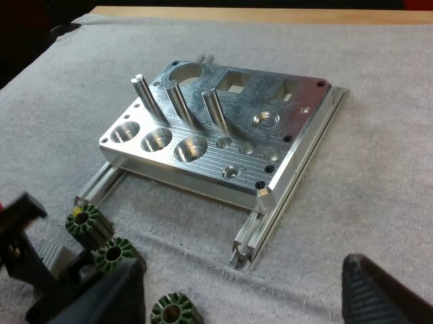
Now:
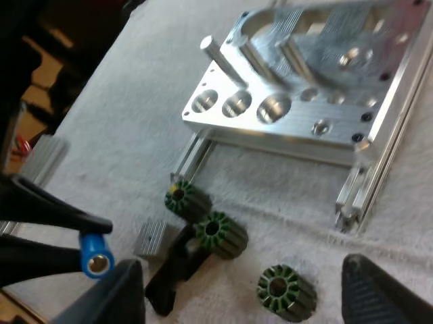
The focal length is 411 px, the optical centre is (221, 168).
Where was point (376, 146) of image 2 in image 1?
[274, 195]
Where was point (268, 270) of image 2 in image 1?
[164, 297]
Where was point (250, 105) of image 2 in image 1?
[169, 143]
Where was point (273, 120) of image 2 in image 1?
[188, 160]
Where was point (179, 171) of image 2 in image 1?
[85, 196]
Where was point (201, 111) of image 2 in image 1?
[120, 141]
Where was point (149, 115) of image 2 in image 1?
[60, 137]
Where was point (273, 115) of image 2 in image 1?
[189, 155]
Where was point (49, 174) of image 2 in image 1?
out of view
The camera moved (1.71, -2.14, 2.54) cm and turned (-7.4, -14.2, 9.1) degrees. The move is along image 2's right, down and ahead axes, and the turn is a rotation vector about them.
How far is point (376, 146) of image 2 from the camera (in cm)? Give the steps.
In image 1: (274, 195)
Lens distortion: small
With the camera's turn undone = (274, 195) rotated by (7.4, 14.2, -9.1) degrees = (383, 124)
Disparity in y = 124 - 146 = -22 px
Pixels from centre = 124 - 168 = -44 px
Depth = (focal length · move down - pixels from centre · move ahead) / disparity = (411 · (-2.14) - (-44) · 2.54) / (-22) = (-879.54 - (-111.76)) / (-22) = -767.78 / (-22) = 34.9 cm
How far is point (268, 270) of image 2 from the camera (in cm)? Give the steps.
In image 1: (164, 297)
Lens distortion: small
With the camera's turn undone = (164, 297) rotated by (7.4, 14.2, -9.1) degrees = (283, 240)
Disparity in y = 240 - 270 = -30 px
Pixels from centre = 240 - 168 = 72 px
Depth = (focal length · move down - pixels from centre · move ahead) / disparity = (411 · (-2.14) - 72 · 2.54) / (-30) = (-879.54 - 182.88) / (-30) = -1062.42 / (-30) = 35.4 cm
